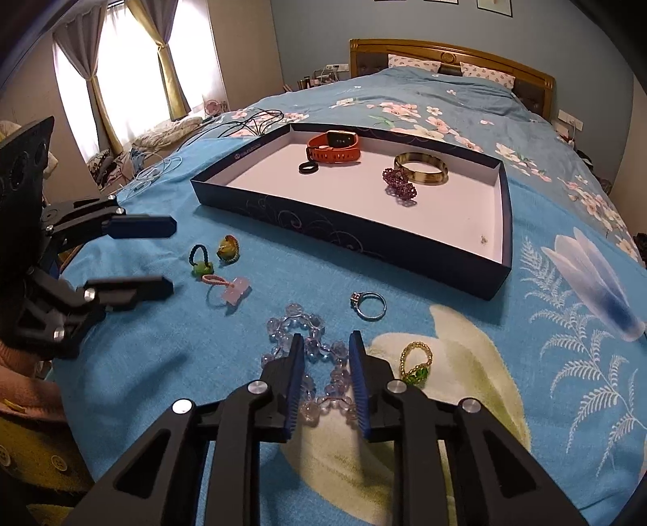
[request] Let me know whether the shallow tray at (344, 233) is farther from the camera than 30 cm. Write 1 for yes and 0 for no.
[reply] 0
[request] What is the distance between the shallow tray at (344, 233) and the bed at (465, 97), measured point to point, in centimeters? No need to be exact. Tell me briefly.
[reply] About 159 cm apart.
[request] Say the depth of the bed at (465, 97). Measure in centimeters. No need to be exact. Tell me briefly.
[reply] About 101 cm.
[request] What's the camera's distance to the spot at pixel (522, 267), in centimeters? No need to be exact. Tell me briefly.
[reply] Depth: 15 cm.
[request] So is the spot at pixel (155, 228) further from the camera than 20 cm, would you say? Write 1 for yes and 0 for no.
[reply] 0
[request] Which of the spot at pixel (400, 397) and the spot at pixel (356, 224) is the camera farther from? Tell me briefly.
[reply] the spot at pixel (356, 224)
